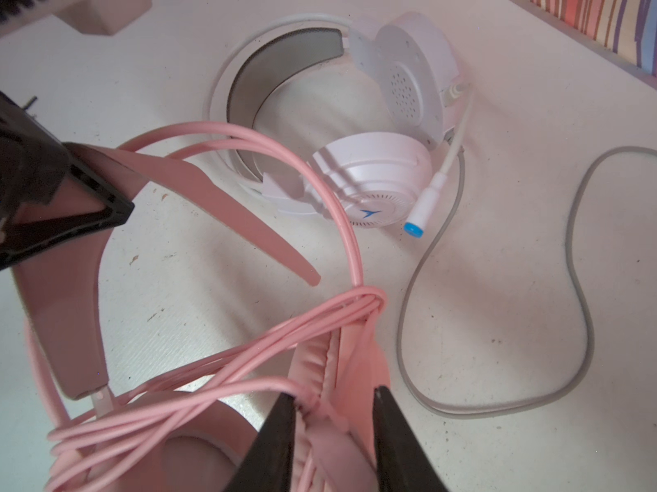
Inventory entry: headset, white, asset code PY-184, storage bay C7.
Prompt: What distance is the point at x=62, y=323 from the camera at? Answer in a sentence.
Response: The range from the camera to the point at x=62, y=323 is 14.5cm.

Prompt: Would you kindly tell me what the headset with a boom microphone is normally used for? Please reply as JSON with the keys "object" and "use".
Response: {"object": "headset", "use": "listening to audio and speaking through its microphone"}

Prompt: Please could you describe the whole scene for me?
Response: A white headset with a blue-tipped microphone lies on a pale, slightly marked surface, with a grey cable curving off to its right. In the foreground are a bundle of pink cord and some pink and black parts, and colourful striped material shows in the top right corner.

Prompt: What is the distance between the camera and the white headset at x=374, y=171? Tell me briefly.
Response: The white headset at x=374, y=171 is at a depth of 17.3cm.

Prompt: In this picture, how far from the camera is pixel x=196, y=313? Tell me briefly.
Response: The distance between the lens and pixel x=196, y=313 is 25.6cm.

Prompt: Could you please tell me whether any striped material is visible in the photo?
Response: Yes, in the top right corner.

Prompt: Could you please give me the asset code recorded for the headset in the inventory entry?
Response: The asset code recorded for the headset is PY-184.

